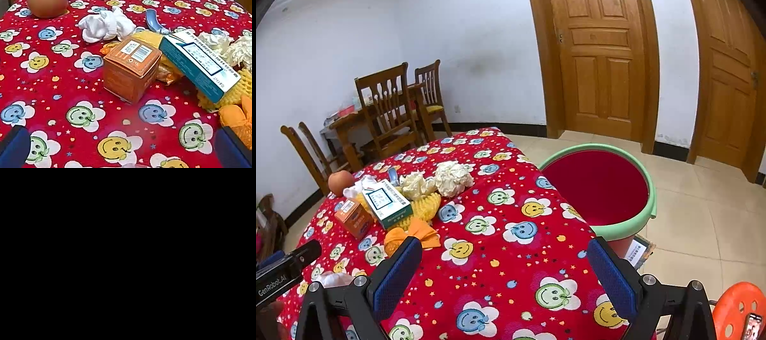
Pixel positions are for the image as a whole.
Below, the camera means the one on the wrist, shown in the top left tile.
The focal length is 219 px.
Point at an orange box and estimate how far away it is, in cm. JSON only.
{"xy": [130, 71], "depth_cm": 20.4}
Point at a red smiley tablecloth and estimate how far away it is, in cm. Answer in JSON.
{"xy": [63, 85], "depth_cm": 24.5}
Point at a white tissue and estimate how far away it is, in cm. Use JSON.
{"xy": [107, 25], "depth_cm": 30.0}
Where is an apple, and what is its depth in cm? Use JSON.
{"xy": [47, 0], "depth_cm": 35.1}
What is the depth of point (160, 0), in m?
0.46
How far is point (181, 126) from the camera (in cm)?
20.4
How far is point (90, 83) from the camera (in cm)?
25.2
